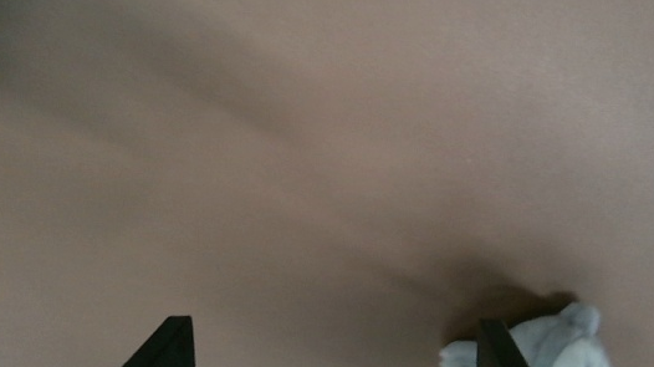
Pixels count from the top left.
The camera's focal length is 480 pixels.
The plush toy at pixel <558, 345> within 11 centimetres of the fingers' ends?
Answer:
no
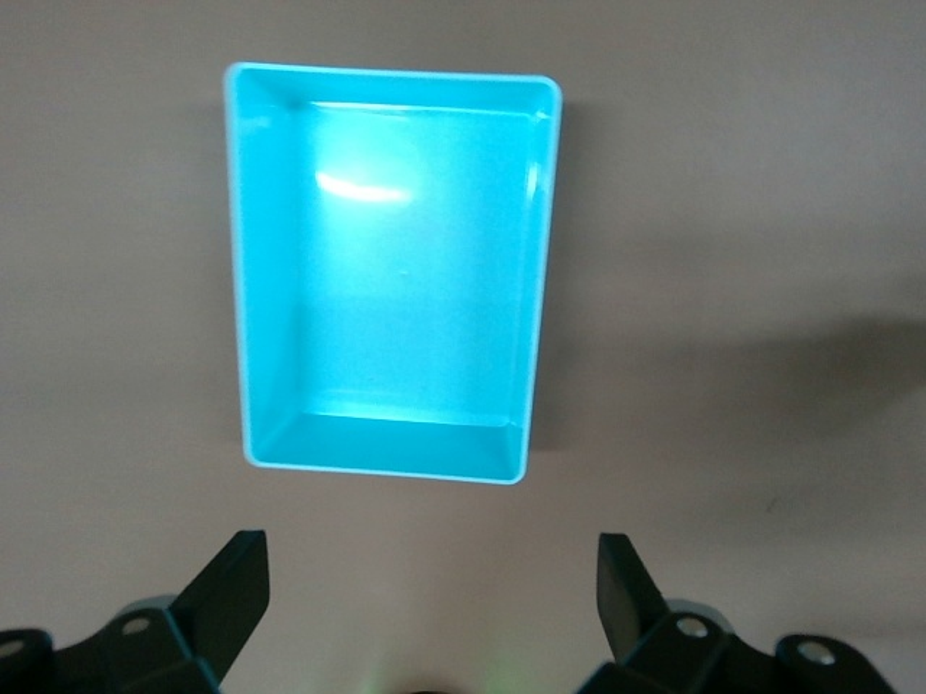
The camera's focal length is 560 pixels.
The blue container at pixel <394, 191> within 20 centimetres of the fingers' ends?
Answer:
no
